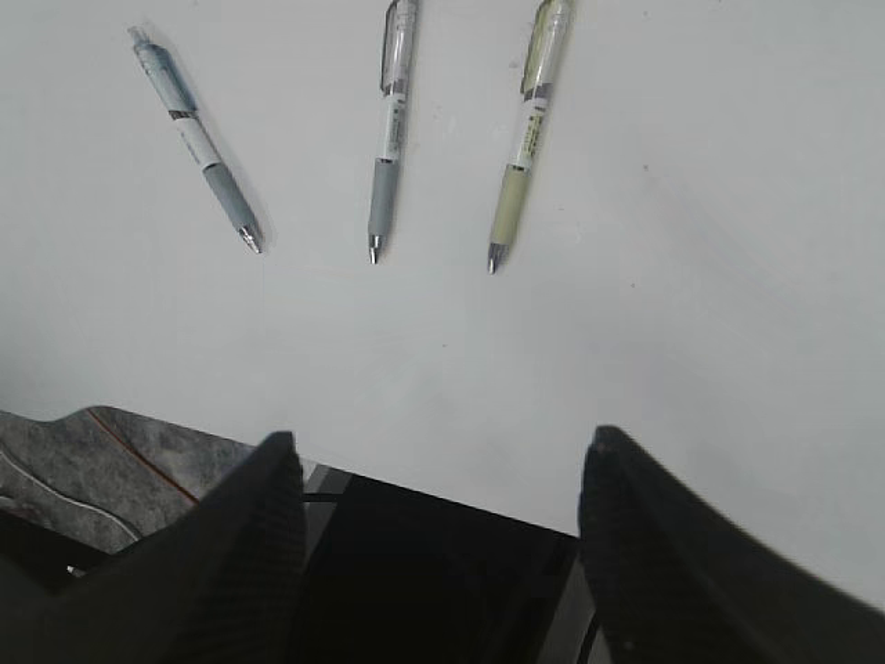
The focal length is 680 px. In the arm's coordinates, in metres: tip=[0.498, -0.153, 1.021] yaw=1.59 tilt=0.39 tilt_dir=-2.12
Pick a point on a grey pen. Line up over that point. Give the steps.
Grey pen: at (155, 58)
Going straight down, the gripper lands at: (583, 260)
Offset right in the image ≈ -0.245 m
Offset up in the image ≈ 0.104 m
Image right, in the arm's axes = (cos(yaw), sin(yaw)) = (cos(1.59), sin(1.59)) = (-0.019, 1.000)
Image up, in the arm's axes = (-sin(yaw), cos(yaw)) = (-1.000, -0.019)
Move = offset right * image right + offset up * image up = -0.245 * (-0.019, 1.000) + 0.104 * (-1.000, -0.019) = (-0.099, -0.247) m
New position = tip + move = (0.498, -0.153) + (-0.099, -0.247) = (0.399, -0.400) m
Length of the move = sqrt((-0.099)^2 + (-0.247)^2) = 0.266 m
Lined up before the move (within 0.02 m)? 0.266 >= 0.02, so no
